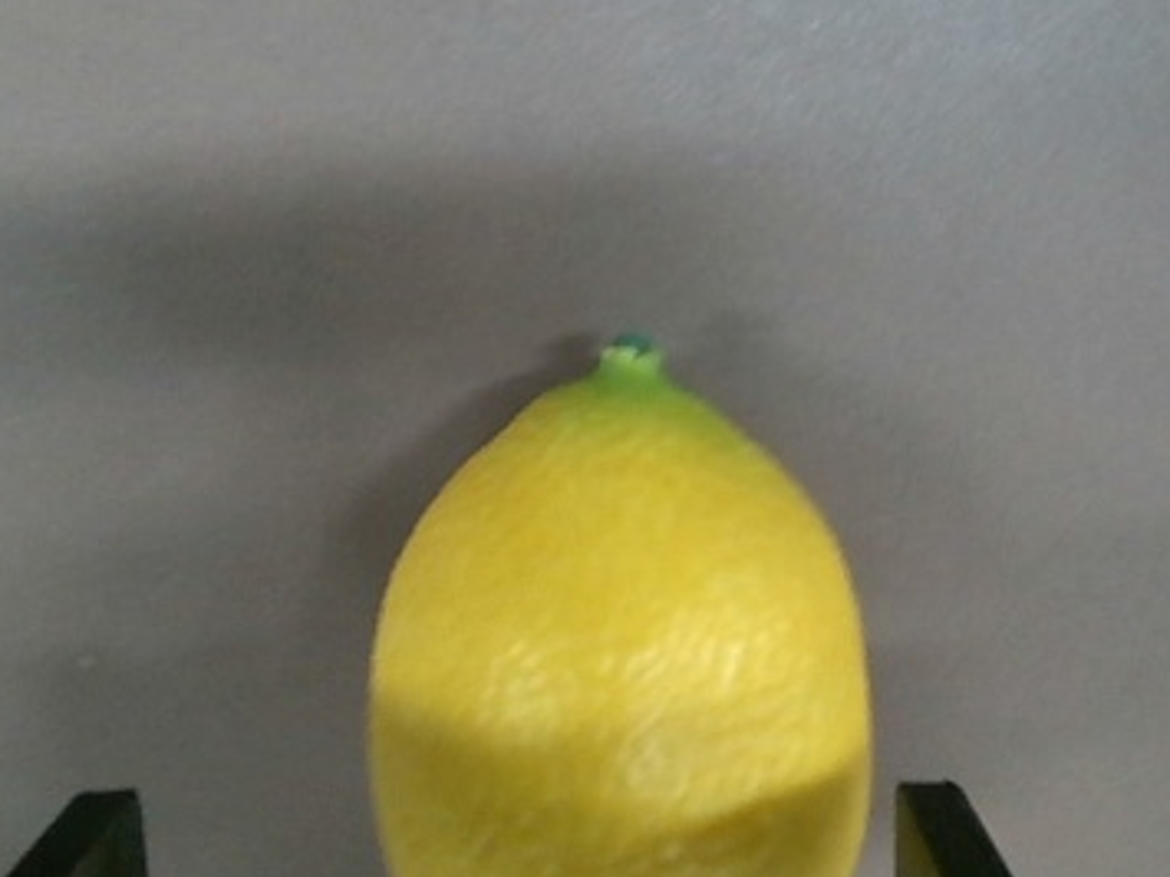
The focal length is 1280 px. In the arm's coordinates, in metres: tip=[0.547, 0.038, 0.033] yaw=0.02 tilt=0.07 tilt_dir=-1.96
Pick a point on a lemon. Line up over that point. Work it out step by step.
Lemon: at (617, 651)
Going straight down, the gripper lands at: (523, 805)
Gap right in the picture ≈ 0.013 m
Gap up in the picture ≈ 0.031 m
Picture right, in the arm's axes = (cos(yaw), sin(yaw)) = (cos(0.02), sin(0.02)) = (1.000, 0.020)
Picture up, in the arm's axes = (-sin(yaw), cos(yaw)) = (-0.020, 1.000)
Move = gap right × picture right + gap up × picture up = 0.013 × (1.000, 0.020) + 0.031 × (-0.020, 1.000) = (0.012, 0.031) m
Target = tip + move = (0.547, 0.038) + (0.012, 0.031) = (0.559, 0.069) m
Distance to move = √(0.012² + 0.031²) = 0.033 m
Lined up to begin with (within 0.02 m)? 0.033 ≥ 0.02, so no
